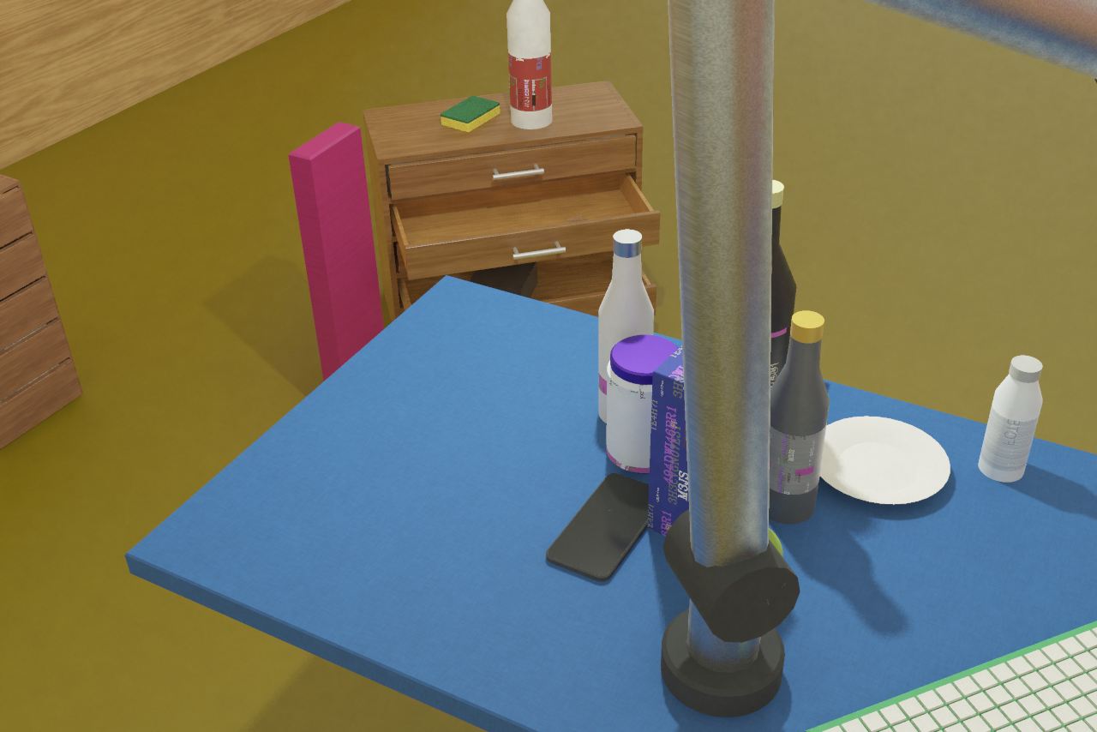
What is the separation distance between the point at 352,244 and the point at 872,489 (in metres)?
1.353

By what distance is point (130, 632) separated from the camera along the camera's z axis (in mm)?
2101

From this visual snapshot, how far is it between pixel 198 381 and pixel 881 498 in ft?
5.872

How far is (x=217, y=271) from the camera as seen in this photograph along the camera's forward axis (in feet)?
10.052

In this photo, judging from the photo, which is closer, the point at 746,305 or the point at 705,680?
the point at 746,305

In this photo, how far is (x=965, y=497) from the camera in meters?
1.299

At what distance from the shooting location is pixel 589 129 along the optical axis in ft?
8.535

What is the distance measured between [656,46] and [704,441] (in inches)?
137.28

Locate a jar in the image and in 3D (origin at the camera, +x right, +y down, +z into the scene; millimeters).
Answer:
(632, 399), at (87, 34, 1278)

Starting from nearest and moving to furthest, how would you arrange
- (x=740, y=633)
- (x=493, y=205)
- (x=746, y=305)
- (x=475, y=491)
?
(x=746, y=305), (x=740, y=633), (x=475, y=491), (x=493, y=205)

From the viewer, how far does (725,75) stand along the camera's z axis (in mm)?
743

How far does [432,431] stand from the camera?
1.408 m

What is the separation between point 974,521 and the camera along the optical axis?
126.9cm

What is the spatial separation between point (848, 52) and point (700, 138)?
359.3 cm

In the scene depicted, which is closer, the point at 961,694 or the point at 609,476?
the point at 961,694

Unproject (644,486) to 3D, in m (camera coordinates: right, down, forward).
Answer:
(0.101, 0.127, 1.311)

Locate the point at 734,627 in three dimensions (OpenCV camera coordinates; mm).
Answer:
(151, 213, 1014)

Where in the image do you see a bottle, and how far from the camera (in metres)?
(1012, 422), 1.273 metres

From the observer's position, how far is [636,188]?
8.652 ft
